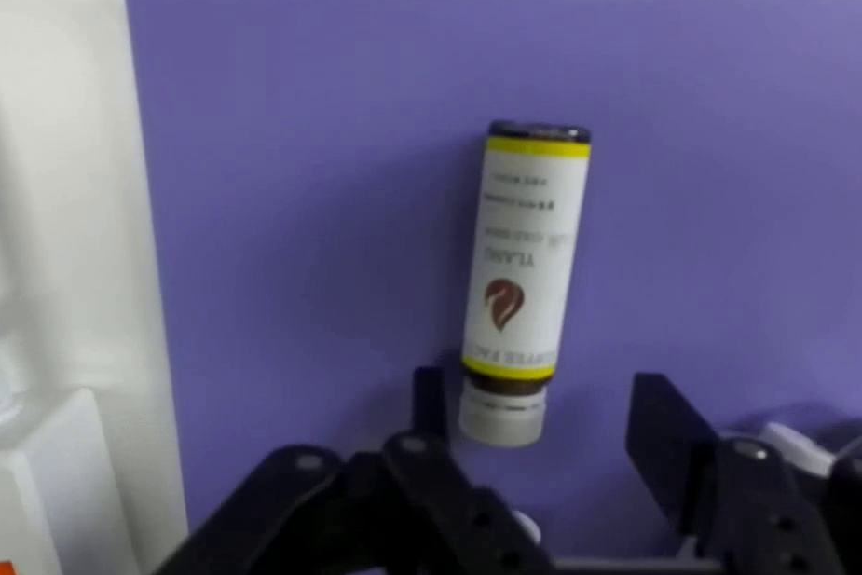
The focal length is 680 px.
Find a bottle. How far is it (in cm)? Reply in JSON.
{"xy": [537, 153], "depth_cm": 15.5}
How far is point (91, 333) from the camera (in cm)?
17.9
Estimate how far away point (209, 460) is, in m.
0.19
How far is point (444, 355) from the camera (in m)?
0.19
